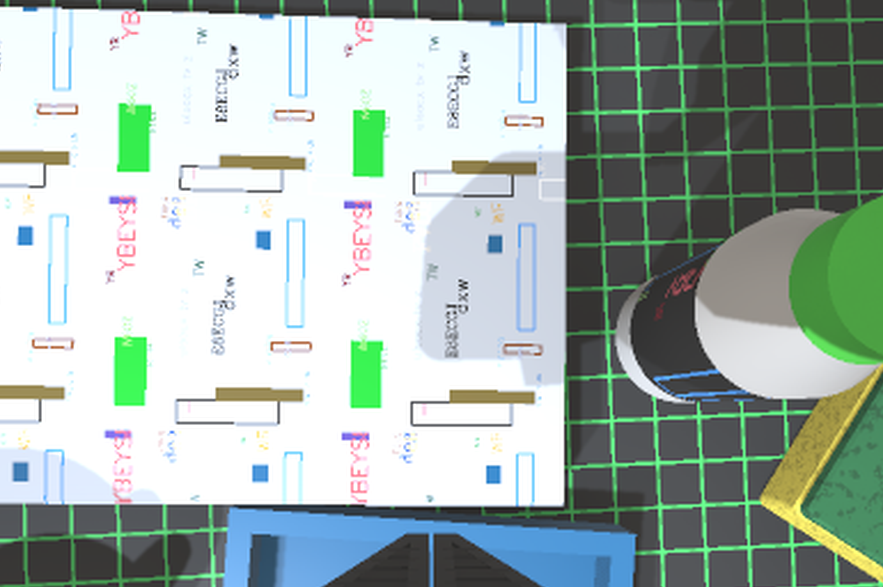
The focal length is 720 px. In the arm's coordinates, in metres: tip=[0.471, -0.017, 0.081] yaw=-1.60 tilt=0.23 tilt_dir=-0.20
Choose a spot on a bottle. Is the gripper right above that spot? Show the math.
Bottle: at (808, 303)
Going straight down, the gripper lands at: (419, 501)
Error right in the image ~ 0.071 m
Error up in the image ~ 0.048 m
Image right, in the arm's axes = (cos(yaw), sin(yaw)) = (cos(-1.60), sin(-1.60)) = (-0.029, -1.000)
Image up, in the arm's axes = (-sin(yaw), cos(yaw)) = (1.000, -0.029)
Move = error right * image right + error up * image up = 0.071 * (-0.029, -1.000) + 0.048 * (1.000, -0.029) = (0.046, -0.072) m
Goal = tip + move = (0.471, -0.017) + (0.046, -0.072) = (0.517, -0.089) m
Distance to move = sqrt(0.046**2 + (-0.072)**2) = 0.085 m
Lined up (within 0.02 m)? 0.085 >= 0.02, so no
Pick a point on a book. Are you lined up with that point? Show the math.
Book: at (202, 257)
Going straight down, the gripper lands at: (419, 501)
Error right in the image ~ -0.061 m
Error up in the image ~ 0.072 m
Image right, in the arm's axes = (cos(yaw), sin(yaw)) = (cos(-1.60), sin(-1.60)) = (-0.029, -1.000)
Image up, in the arm's axes = (-sin(yaw), cos(yaw)) = (1.000, -0.029)
Move = error right * image right + error up * image up = -0.061 * (-0.029, -1.000) + 0.072 * (1.000, -0.029) = (0.074, 0.059) m
Goal = tip + move = (0.471, -0.017) + (0.074, 0.059) = (0.545, 0.042) m
Distance to move = sqrt(0.074**2 + 0.059**2) = 0.095 m
Lined up (within 0.02 m)? 0.095 >= 0.02, so no
